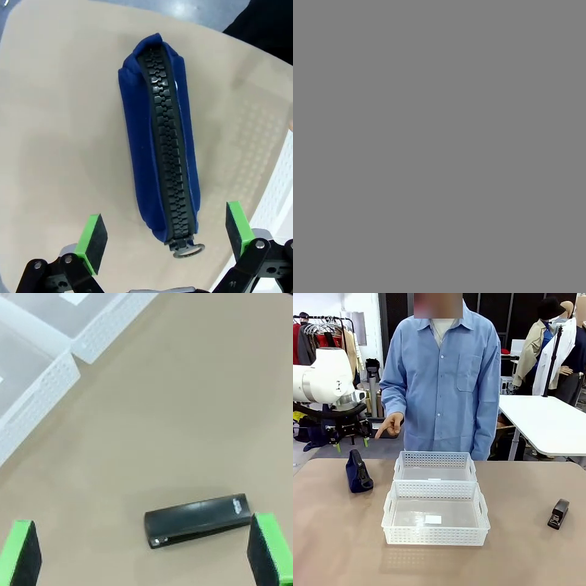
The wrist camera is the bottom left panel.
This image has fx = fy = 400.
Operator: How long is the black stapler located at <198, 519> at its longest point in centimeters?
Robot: about 11.4 cm
